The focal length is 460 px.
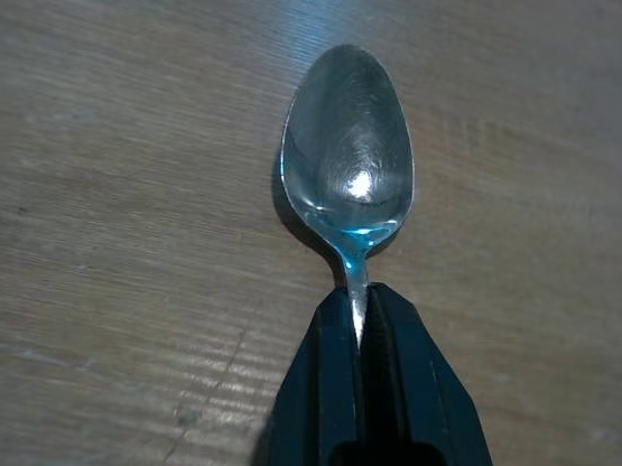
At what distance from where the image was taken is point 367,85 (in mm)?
128

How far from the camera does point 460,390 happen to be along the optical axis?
7.7 cm

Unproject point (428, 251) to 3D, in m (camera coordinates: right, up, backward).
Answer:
(0.033, -0.005, -0.128)

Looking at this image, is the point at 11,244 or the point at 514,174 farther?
the point at 514,174

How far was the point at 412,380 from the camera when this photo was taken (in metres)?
0.073

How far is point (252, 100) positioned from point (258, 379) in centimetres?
8.1

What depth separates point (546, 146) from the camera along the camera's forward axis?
0.160 meters

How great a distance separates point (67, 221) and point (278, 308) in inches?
2.09

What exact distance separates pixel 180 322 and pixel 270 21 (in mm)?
99

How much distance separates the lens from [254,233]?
0.115 meters

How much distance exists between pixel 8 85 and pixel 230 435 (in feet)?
0.339

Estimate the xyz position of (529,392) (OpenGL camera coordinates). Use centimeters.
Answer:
(5.4, -3.9, -11.3)

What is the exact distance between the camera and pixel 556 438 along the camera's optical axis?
4.29 inches

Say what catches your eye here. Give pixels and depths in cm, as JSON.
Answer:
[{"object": "silver spoon", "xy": [350, 165], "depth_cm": 12.1}]

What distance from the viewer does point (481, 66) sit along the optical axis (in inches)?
6.70

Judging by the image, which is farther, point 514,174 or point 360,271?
point 514,174

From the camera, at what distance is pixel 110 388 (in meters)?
0.094

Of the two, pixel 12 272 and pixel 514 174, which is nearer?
pixel 12 272
